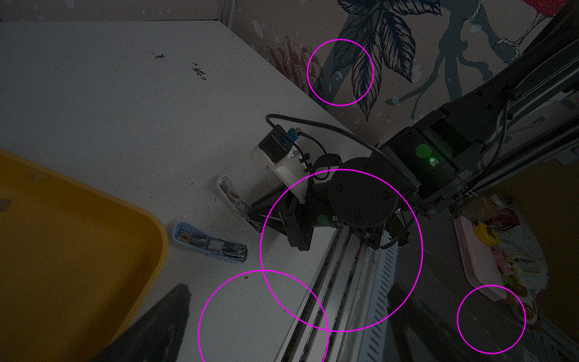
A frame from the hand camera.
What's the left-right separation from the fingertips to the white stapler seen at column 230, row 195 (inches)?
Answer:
left by 3.9
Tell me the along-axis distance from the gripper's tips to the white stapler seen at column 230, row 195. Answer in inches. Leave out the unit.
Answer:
9.7
